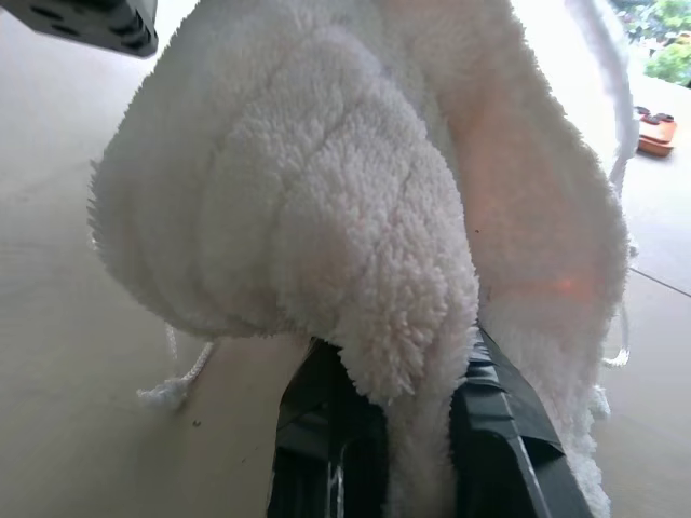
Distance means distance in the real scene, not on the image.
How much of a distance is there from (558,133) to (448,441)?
61 mm

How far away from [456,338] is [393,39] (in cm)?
5.2

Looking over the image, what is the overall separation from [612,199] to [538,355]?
35 millimetres

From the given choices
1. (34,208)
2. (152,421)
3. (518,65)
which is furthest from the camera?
(34,208)

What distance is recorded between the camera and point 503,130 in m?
0.084

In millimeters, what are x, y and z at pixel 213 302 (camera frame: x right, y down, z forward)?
(-20, 7, 67)

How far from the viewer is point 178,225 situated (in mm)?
64

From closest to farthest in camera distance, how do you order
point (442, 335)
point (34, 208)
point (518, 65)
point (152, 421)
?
point (442, 335) → point (518, 65) → point (152, 421) → point (34, 208)

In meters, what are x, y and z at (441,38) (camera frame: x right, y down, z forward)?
(0.018, -0.040, 0.077)

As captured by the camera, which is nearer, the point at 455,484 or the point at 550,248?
the point at 455,484

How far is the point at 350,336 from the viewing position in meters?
0.057

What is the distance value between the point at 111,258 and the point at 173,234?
0.054 ft

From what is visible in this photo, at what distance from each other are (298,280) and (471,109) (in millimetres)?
50

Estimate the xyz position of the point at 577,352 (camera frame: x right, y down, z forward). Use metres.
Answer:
(0.050, 0.020, 0.090)

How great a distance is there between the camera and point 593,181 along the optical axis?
0.084m

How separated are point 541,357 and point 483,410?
0.040m

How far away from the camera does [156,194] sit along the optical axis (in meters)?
0.065

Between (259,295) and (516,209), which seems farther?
(516,209)

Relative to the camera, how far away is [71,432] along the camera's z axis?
0.361 ft

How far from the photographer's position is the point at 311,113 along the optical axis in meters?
0.060

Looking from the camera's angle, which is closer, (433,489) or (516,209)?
(433,489)

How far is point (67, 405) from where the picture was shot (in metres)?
0.115

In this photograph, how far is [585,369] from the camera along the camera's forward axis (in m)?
0.090
